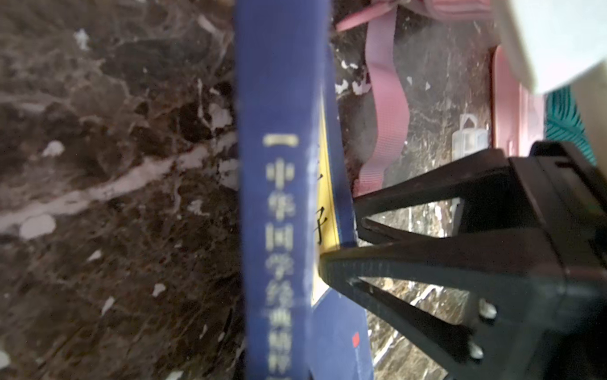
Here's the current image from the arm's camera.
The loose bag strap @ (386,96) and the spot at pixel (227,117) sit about 100 millimetres from each other.
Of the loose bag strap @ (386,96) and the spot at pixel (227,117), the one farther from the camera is the loose bag strap @ (386,96).
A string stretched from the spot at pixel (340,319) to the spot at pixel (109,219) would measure 128 millimetres.
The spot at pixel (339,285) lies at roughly 141 millimetres from the camera.
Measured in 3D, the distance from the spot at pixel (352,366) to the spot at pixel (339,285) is 68 millimetres.
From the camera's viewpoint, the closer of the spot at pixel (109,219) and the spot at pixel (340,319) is the spot at pixel (109,219).
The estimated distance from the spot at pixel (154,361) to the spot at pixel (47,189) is 66 millimetres.
